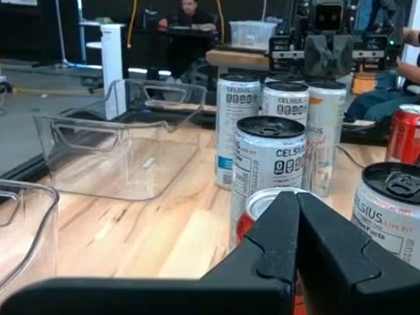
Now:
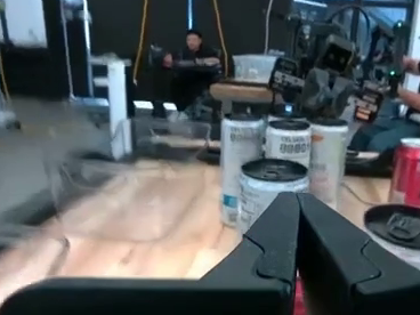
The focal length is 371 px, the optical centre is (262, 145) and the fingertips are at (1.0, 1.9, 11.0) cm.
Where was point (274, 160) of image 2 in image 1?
[271, 117]
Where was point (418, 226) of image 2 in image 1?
[417, 183]
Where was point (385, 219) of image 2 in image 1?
[383, 177]
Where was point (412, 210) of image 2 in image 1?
[411, 168]
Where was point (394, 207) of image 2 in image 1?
[392, 165]
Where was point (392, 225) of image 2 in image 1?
[390, 182]
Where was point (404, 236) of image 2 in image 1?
[403, 192]
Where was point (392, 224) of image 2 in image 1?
[390, 181]
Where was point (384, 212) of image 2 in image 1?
[382, 170]
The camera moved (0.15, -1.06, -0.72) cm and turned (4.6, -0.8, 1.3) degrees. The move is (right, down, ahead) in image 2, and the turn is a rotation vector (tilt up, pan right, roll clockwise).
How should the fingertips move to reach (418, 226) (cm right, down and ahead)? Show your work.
In image 1: (417, 183)
Lens distortion: small
Corrected for the turn = (417, 183) rotated by (-4.6, 0.8, -1.3) degrees = (426, 210)
Parallax in y = 210 - 226 = -16 px
Pixels from centre = 210 - 145 = 65 px
Depth = (focal length × move down - pixels from centre × move ahead) / parallax = (371 × (-1.06) - 65 × (-0.72)) / (-16) = (-393.26 - (-46.8)) / (-16) = -346.46 / (-16) = 21.7 cm
Right of the camera = (x - centre x) × depth / focal length = (418 - 262) × 21.7 / 371 = 9.1 cm
Down from the camera = (y - centre y) × depth / focal length = (226 - 145) × 21.7 / 371 = 4.7 cm
From the fingertips = (right, down, depth) - fingertips = (9.1, 4.7, 21.7) - (1.0, 1.9, 11.0) = (8.1, 2.8, 10.7) cm
Would closing now pinch that exact spot? no
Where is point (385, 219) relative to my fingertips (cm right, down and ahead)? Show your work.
In image 1: (383, 177)
Lens distortion: small, but the point shifts too little to triangulate reliably
Depth by eye ≈ 22.7 cm
Right of the camera = (x - centre x) × depth / focal length = (385 - 262) × 22.7 / 371 = 7.5 cm
Down from the camera = (y - centre y) × depth / focal length = (219 - 145) × 22.7 / 371 = 4.5 cm
From the fingertips = (right, down, depth) - fingertips = (7.5, 4.5, 22.7) - (1.0, 1.9, 11.0) = (6.5, 2.6, 11.7) cm
Would closing now pinch that exact spot? no
